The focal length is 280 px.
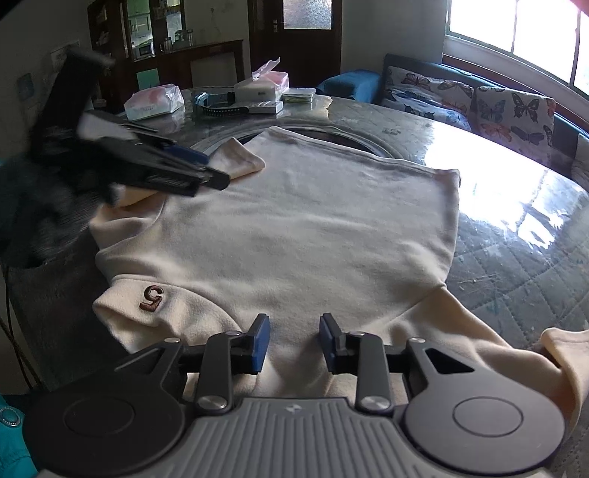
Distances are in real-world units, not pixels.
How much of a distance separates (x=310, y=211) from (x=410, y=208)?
0.101m

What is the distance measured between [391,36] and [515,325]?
85.19 inches

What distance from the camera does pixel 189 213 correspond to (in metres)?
0.253

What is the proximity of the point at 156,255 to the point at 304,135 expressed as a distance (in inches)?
11.50

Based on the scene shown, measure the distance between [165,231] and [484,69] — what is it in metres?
2.451

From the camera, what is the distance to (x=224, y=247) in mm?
213

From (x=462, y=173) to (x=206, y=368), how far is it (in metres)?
0.392

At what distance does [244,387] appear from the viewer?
0.132 m

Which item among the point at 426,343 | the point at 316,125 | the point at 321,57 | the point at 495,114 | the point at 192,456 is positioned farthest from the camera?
the point at 321,57

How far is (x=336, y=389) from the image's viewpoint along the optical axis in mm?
126

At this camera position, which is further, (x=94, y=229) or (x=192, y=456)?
(x=94, y=229)

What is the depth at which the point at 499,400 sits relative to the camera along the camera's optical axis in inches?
1.74

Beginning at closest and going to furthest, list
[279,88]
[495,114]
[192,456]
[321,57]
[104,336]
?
[192,456] → [104,336] → [279,88] → [495,114] → [321,57]

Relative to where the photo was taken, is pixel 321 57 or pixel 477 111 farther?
pixel 321 57

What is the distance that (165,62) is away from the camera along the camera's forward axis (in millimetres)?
1784

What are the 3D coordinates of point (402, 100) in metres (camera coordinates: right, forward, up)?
(0.659, 1.466, 0.865)

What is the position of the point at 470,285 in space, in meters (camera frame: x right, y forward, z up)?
(0.144, 0.192, -0.036)

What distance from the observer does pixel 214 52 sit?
75.14 inches

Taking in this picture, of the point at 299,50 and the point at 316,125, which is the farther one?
the point at 299,50

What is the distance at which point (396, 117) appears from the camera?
1.607 feet

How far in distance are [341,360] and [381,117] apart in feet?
1.659

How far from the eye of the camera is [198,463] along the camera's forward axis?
34 mm

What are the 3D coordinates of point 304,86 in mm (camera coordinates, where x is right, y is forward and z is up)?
(94, 2267, 1398)
